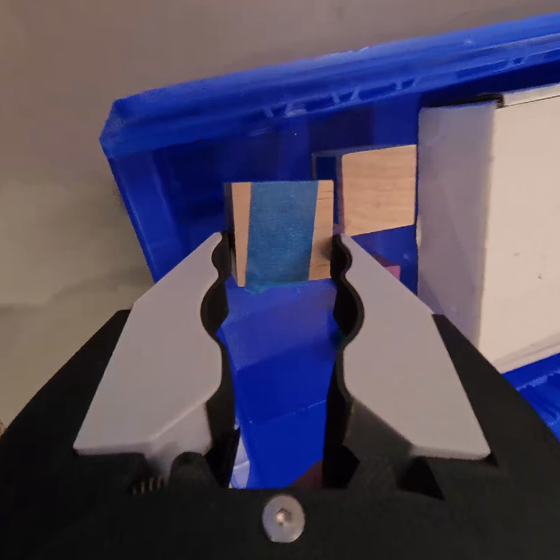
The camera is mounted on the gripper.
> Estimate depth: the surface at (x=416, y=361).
Roughly 8.0 centimetres.
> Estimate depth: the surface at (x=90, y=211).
Roughly 17.5 centimetres.
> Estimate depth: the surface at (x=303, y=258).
Roughly 13.9 centimetres.
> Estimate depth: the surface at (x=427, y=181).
Roughly 20.9 centimetres.
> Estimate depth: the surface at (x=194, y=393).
Roughly 7.2 centimetres.
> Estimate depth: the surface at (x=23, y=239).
Roughly 17.1 centimetres.
